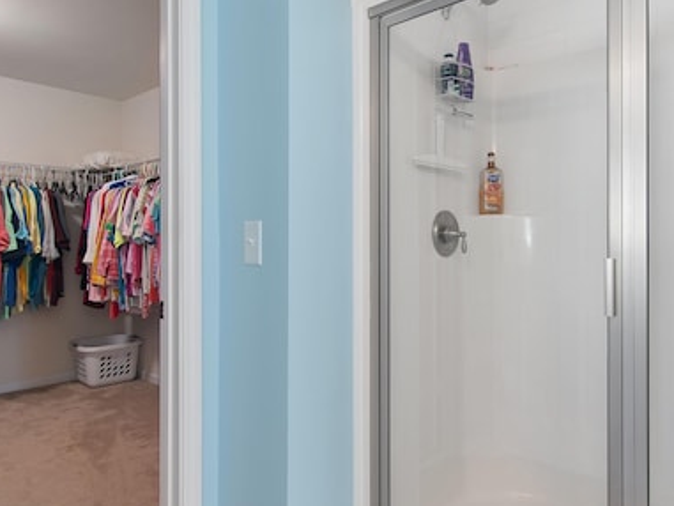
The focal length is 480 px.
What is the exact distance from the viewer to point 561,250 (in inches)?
70.1

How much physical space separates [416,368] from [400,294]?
277 mm

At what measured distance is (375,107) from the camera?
1548mm

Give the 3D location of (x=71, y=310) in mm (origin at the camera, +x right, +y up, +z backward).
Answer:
(-2216, -494, -4496)

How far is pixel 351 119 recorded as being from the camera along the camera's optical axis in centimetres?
154

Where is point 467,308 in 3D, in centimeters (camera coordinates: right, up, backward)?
(52, -22, -184)

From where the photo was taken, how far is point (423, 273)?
66.6 inches

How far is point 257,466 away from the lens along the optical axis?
4.67 feet

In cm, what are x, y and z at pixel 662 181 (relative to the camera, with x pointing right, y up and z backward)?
(78, 17, -105)

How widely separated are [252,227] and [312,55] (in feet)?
1.70

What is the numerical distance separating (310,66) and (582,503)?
5.16 feet

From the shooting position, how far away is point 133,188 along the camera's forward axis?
3.38m

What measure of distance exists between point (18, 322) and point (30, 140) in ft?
4.79

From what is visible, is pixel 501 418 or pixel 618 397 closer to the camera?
pixel 618 397

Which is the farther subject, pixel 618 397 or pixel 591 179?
pixel 591 179

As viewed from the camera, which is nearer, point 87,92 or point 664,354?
point 664,354

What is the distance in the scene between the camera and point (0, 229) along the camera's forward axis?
374 cm

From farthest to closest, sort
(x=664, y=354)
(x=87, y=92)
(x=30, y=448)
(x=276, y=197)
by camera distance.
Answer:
(x=87, y=92), (x=30, y=448), (x=276, y=197), (x=664, y=354)

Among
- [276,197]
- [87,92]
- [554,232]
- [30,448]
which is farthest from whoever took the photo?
[87,92]

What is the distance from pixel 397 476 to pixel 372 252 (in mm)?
740

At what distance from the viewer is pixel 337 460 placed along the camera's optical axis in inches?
58.1

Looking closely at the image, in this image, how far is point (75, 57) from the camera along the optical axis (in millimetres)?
3710

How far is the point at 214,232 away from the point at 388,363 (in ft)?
2.24
